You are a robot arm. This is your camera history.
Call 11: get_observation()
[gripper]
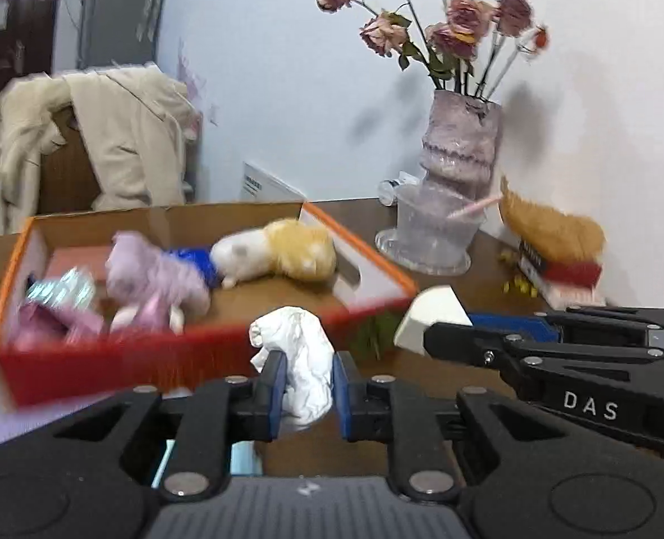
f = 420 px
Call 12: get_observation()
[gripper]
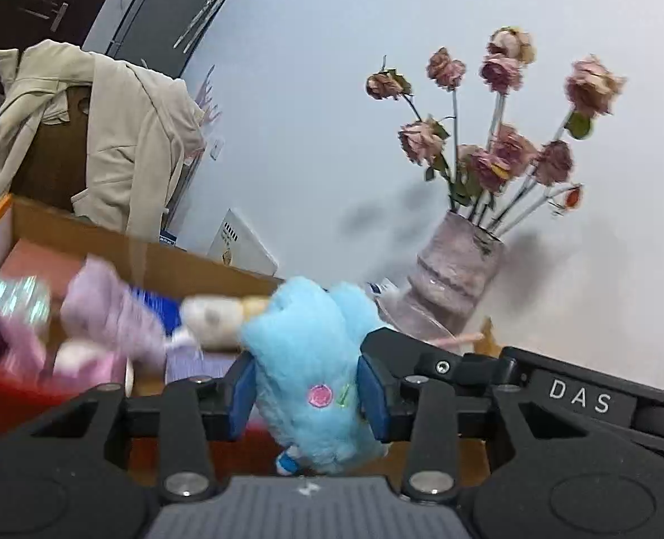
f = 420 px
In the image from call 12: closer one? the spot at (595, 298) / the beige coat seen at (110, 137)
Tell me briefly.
The spot at (595, 298), I think.
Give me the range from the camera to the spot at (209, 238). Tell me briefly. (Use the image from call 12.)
Close to 159.5 centimetres.
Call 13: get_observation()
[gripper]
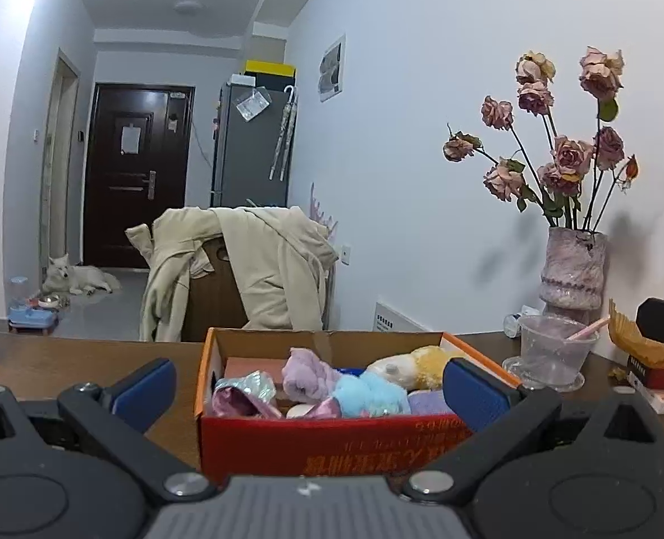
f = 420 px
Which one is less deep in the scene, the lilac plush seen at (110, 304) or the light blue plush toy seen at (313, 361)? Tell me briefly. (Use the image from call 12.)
The light blue plush toy is closer.
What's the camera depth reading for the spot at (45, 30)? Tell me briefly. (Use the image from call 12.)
That's 291.3 centimetres.
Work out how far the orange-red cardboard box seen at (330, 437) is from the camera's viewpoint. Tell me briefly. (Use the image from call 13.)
The orange-red cardboard box seen at (330, 437) sits about 32.2 centimetres away.
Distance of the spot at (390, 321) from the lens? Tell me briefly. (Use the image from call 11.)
The camera is 34.3 centimetres from the spot at (390, 321).
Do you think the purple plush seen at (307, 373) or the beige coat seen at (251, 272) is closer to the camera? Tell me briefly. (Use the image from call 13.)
The purple plush, it seems.
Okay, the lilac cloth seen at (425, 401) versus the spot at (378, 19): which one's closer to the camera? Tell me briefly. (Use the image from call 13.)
The closer one is the lilac cloth seen at (425, 401).
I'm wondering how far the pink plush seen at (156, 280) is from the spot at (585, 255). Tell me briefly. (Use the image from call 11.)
approx 51.2 centimetres
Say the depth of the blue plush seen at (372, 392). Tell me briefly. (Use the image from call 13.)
The blue plush seen at (372, 392) sits about 39.8 centimetres away.
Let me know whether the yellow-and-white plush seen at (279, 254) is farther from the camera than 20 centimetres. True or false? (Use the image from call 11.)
True
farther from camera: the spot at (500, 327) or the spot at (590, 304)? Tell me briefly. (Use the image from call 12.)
The farther one is the spot at (500, 327).
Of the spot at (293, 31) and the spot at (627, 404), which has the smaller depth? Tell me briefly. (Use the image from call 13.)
The spot at (627, 404) is in front.
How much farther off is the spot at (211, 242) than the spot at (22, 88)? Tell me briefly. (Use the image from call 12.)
Something like 89.9 centimetres.
